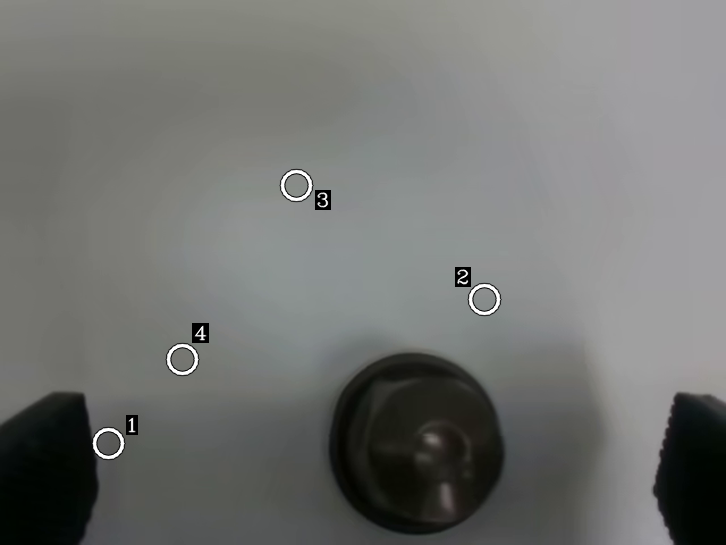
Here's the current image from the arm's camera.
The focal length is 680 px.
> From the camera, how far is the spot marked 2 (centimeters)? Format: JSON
{"value_cm": 14.4}
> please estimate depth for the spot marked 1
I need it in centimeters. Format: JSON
{"value_cm": 13.2}
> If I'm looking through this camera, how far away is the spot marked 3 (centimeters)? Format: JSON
{"value_cm": 14.5}
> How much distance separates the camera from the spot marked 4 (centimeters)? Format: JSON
{"value_cm": 13.6}
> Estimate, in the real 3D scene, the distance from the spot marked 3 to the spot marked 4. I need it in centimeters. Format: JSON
{"value_cm": 4.3}
